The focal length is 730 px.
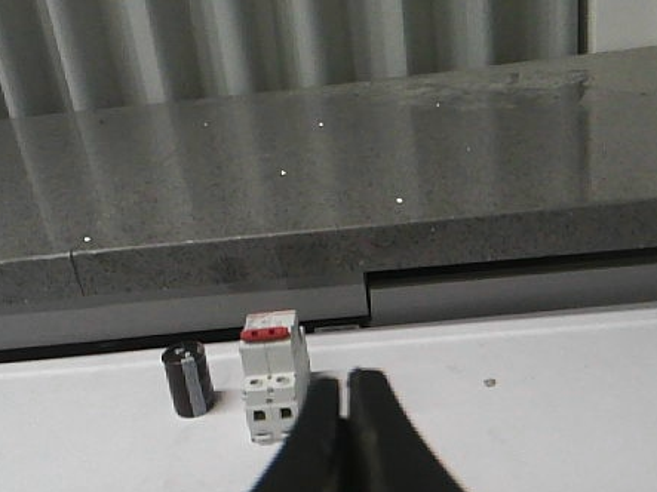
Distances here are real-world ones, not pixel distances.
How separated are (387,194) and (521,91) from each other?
1.288 ft

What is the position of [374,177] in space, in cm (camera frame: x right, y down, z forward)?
(4.3, -6.4, 67.9)

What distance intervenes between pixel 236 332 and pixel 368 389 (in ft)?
1.726

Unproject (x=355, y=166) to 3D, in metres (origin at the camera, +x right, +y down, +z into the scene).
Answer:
(0.026, -0.078, 0.716)

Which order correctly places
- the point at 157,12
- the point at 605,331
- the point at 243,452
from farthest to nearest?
the point at 157,12 → the point at 605,331 → the point at 243,452

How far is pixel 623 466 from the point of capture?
0.426m

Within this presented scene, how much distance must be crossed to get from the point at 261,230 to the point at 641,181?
30.6 cm

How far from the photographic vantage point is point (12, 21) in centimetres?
113.0

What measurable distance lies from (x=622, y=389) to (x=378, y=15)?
0.744 metres

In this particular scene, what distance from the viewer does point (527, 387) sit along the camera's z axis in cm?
50.6

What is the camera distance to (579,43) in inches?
43.56

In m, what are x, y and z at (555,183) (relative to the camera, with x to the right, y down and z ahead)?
(0.188, -0.052, 0.603)

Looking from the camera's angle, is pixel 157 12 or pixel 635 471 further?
pixel 157 12

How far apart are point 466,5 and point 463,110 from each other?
0.262 m

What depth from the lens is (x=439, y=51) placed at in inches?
43.74

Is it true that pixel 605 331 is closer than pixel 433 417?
No

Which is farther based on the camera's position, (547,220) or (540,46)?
(540,46)

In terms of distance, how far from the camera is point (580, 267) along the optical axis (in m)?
0.592

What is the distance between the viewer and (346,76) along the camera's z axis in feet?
3.734

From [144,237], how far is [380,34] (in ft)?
2.044

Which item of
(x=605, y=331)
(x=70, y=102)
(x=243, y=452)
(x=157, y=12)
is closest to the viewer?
(x=243, y=452)

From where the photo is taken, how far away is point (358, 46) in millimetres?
1117

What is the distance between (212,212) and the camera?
0.642 m
